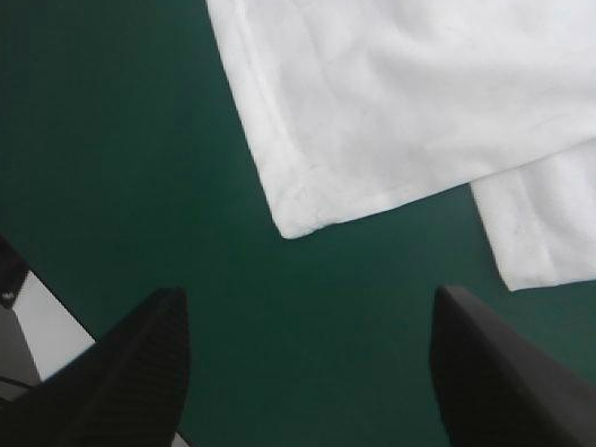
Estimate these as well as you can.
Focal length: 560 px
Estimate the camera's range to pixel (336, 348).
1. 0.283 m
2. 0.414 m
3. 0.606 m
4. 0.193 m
1. 0.283 m
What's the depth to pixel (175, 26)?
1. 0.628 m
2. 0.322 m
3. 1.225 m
2. 0.322 m
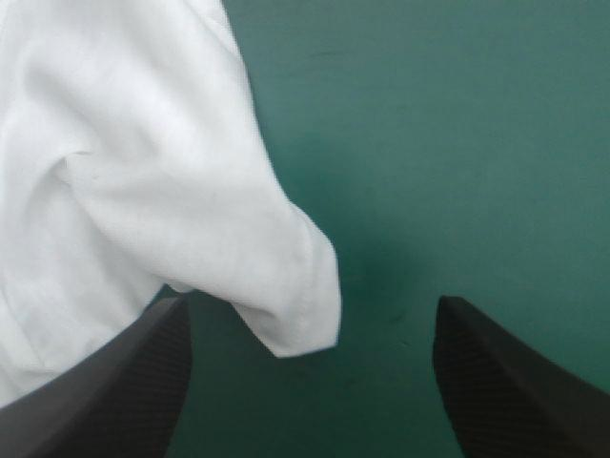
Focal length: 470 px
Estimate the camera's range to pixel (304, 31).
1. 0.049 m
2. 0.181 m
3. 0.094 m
2. 0.181 m
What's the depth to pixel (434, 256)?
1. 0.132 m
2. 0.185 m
2. 0.185 m
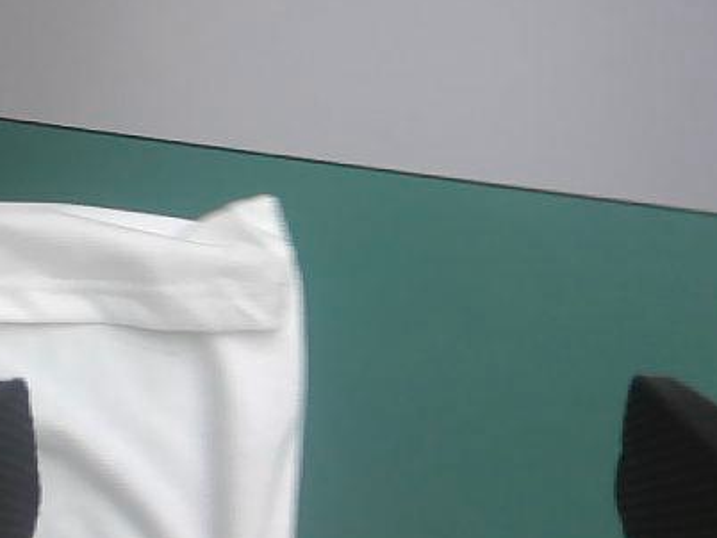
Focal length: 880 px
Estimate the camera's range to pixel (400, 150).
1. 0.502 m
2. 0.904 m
1. 0.502 m
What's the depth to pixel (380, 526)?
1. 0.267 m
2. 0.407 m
2. 0.407 m
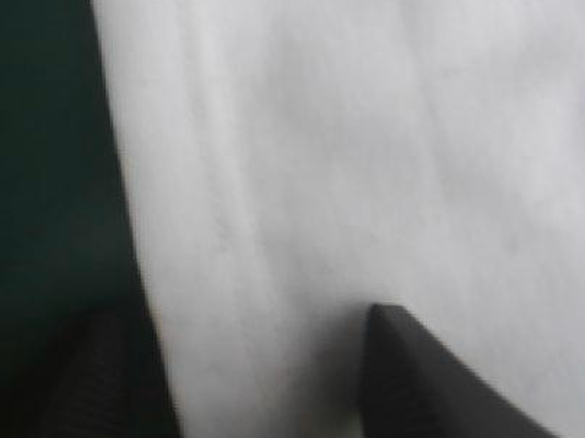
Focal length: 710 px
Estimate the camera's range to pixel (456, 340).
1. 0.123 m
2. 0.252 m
1. 0.123 m
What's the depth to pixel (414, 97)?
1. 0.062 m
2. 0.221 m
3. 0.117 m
3. 0.117 m
